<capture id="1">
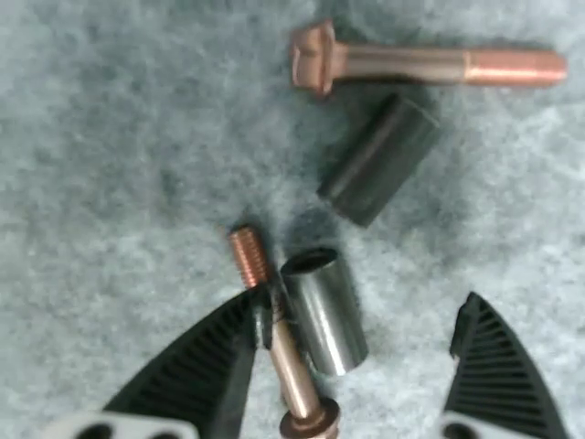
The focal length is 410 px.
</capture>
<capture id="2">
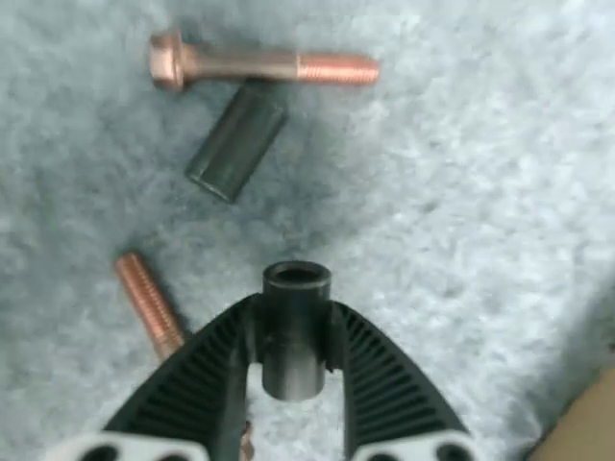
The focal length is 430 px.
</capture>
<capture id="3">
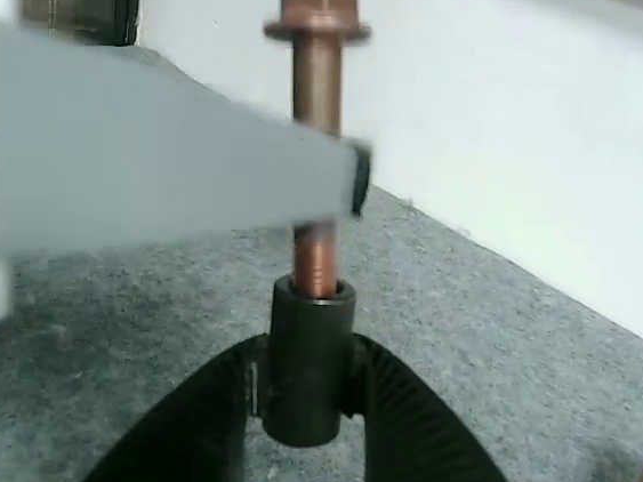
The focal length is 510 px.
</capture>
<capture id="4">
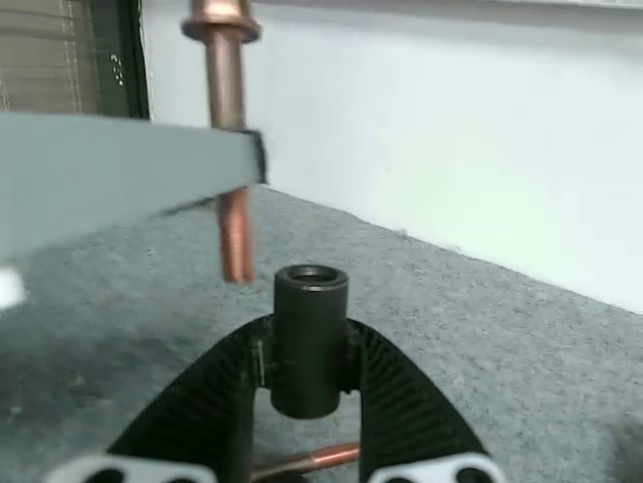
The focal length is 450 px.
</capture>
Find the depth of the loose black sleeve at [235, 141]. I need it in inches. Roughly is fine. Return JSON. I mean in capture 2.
{"value_in": 5}
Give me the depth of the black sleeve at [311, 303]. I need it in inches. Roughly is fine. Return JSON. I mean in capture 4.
{"value_in": 4}
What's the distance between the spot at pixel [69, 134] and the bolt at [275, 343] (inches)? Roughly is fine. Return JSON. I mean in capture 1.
{"value_in": 3}
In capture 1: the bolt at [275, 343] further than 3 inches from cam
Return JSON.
{"value": true}
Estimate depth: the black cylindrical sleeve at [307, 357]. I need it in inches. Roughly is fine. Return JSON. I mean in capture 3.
{"value_in": 4}
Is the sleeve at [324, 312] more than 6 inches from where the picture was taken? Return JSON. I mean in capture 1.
{"value": false}
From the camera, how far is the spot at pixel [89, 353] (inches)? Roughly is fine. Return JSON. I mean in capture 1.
{"value_in": 5}
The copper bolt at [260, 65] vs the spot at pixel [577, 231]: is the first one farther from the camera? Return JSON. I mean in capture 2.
{"value": false}
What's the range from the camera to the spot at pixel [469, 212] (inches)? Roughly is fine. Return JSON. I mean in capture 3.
{"value_in": 19}
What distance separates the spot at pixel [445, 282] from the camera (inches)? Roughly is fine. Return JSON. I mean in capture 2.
{"value_in": 6}
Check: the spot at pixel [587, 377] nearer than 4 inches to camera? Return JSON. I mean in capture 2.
{"value": false}
